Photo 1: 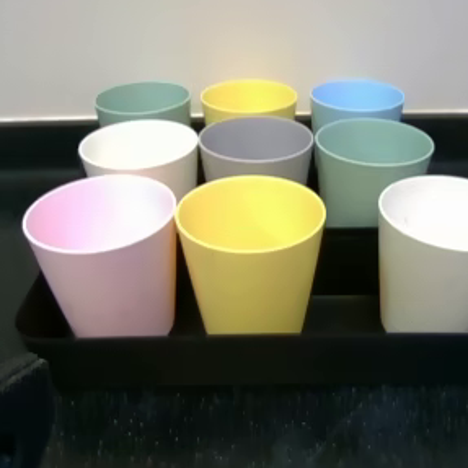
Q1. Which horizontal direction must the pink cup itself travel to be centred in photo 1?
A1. right

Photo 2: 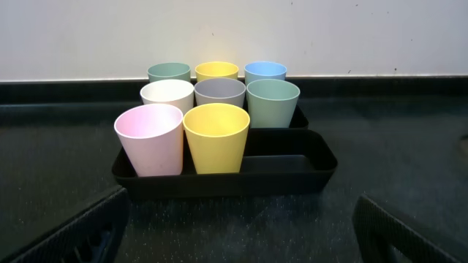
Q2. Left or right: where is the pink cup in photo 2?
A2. left

